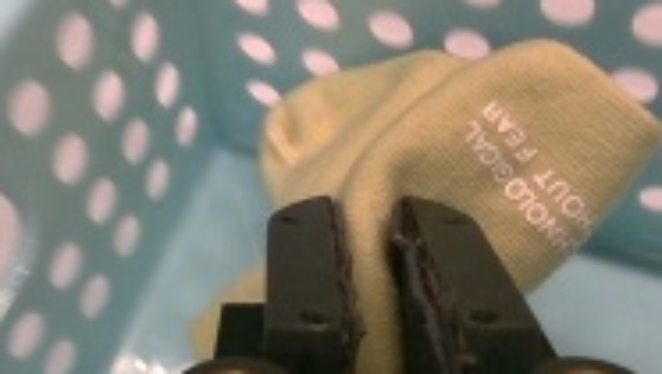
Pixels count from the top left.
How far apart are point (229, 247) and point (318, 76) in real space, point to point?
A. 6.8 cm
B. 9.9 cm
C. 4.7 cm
C
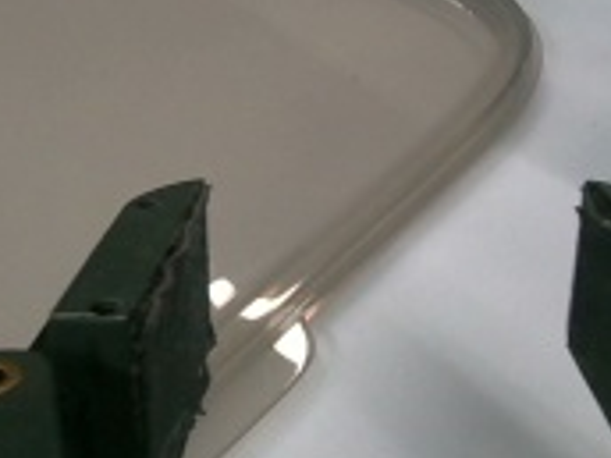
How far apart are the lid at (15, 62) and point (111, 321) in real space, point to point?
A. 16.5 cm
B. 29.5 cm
A
